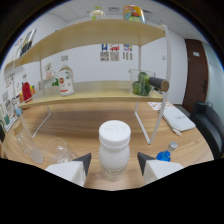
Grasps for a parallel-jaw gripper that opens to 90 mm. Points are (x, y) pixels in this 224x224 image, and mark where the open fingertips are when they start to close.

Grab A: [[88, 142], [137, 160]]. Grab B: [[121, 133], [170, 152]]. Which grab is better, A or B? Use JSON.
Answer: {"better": "A", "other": "slips"}

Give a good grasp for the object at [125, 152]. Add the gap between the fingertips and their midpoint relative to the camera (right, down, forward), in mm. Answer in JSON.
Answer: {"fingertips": [[92, 146], [136, 148]], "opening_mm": 61, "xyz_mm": [3, 48, 110]}

